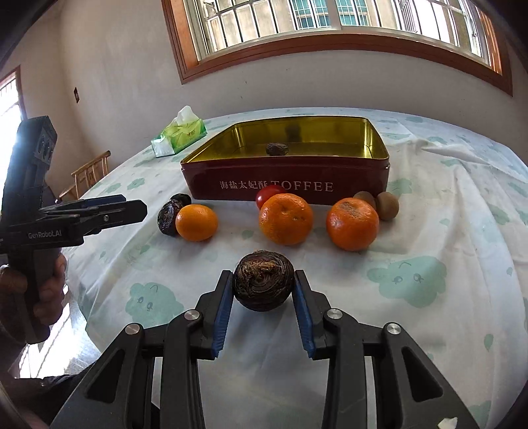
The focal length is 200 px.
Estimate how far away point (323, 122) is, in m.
0.296
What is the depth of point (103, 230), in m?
0.251
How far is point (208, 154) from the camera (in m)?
0.285
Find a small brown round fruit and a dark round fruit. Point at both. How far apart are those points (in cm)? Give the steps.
Small brown round fruit: pixel (387, 203), depth ~ 15.2 cm
Dark round fruit: pixel (263, 283), depth ~ 10.5 cm
Gap in the image plane ~ 12.0 cm
Depth gap = 15.2 - 10.5 = 4.7 cm
Total distance = sqrt(gap in the image plane**2 + depth gap**2) = sqrt(12.0**2 + 4.7**2) = 12.9 cm
